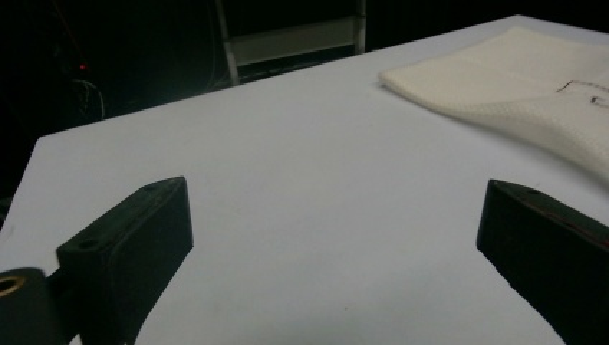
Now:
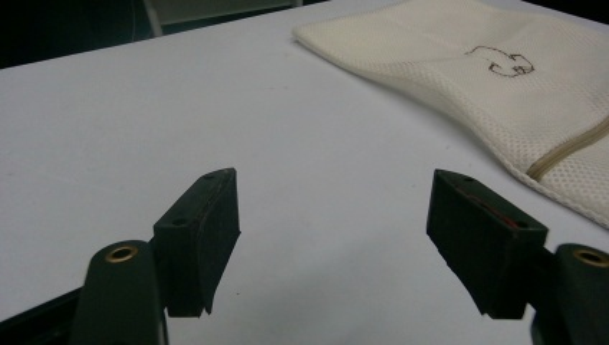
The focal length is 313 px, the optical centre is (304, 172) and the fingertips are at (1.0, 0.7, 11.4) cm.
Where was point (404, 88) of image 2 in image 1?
[505, 126]
